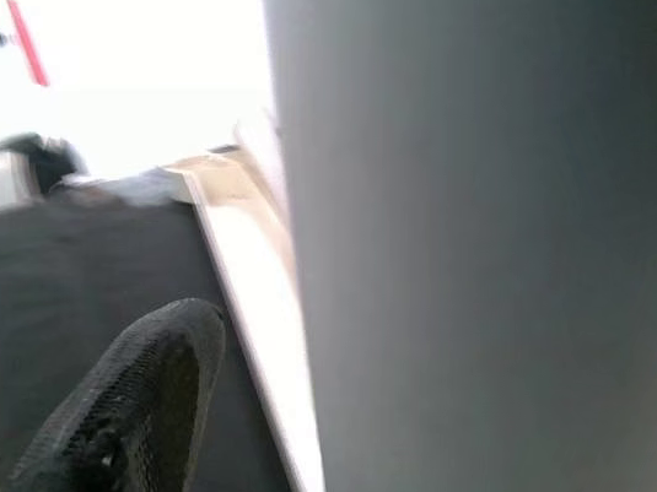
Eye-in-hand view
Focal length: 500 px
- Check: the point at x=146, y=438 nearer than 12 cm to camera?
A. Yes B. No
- A
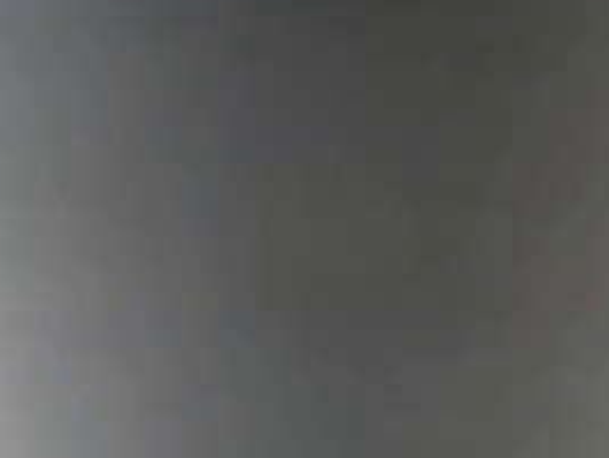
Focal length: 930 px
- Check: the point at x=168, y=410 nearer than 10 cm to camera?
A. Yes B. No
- A
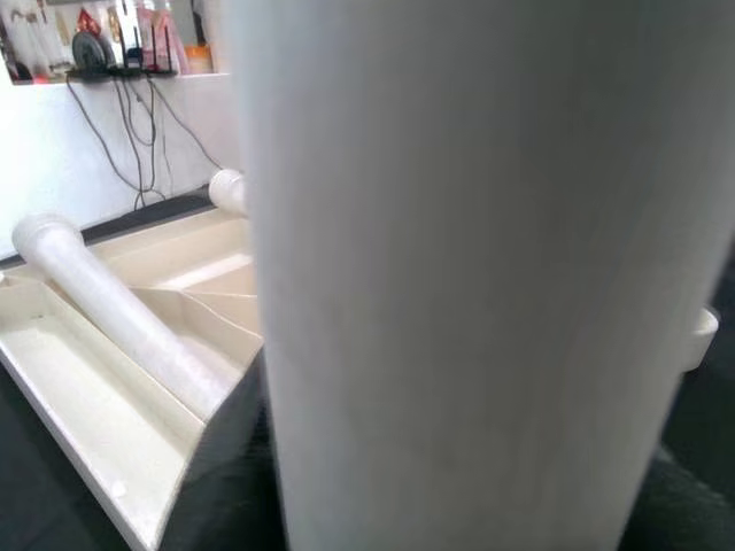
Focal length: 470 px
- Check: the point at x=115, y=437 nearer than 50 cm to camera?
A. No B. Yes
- B
